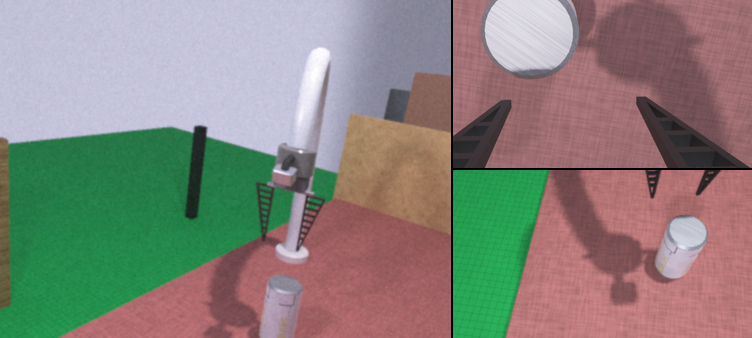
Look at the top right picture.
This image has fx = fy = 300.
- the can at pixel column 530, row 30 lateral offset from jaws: left 1.1 inches
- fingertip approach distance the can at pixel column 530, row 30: 2.3 inches
